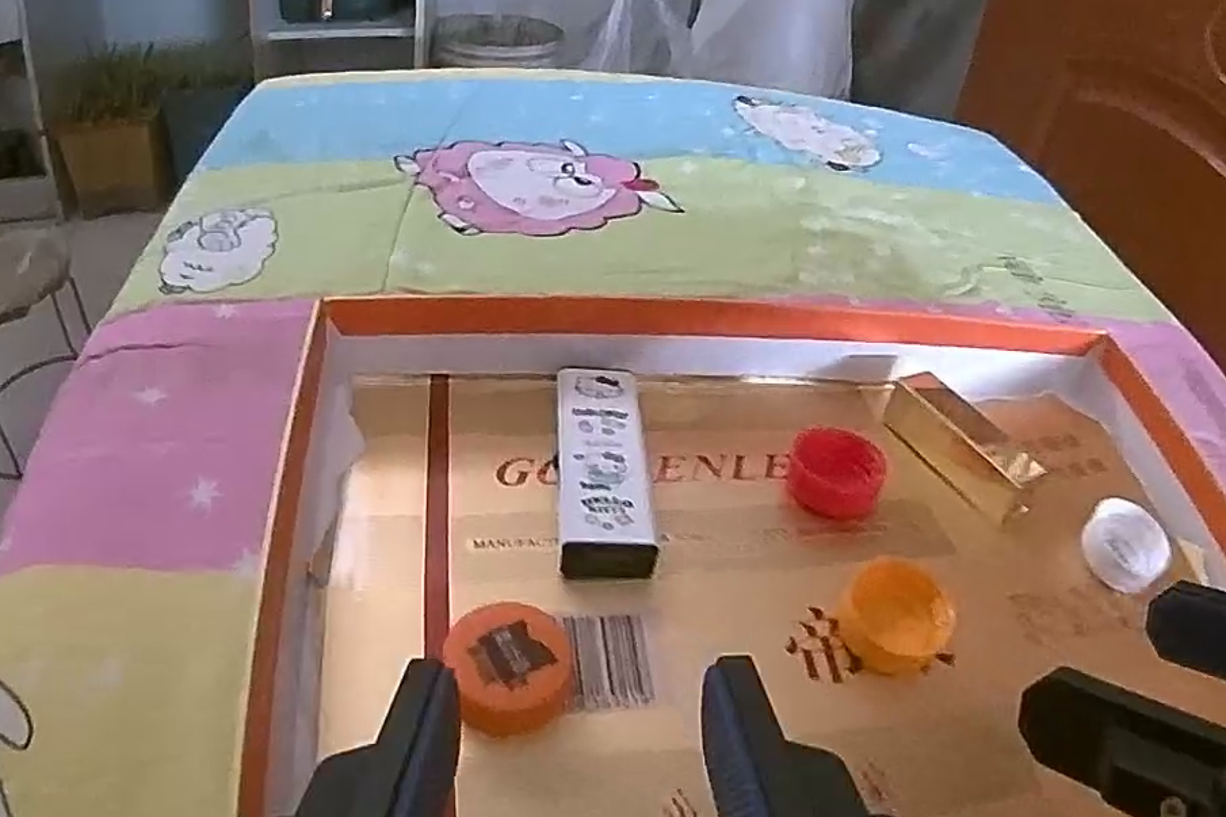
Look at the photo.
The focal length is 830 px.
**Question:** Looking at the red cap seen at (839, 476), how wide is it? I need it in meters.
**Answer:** ~0.030 meters

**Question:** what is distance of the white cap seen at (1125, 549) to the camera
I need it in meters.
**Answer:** ~0.223 meters

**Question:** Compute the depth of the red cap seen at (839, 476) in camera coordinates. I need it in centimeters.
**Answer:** ~24.4 centimeters

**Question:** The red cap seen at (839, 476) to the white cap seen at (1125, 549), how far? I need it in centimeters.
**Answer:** ~9.9 centimeters

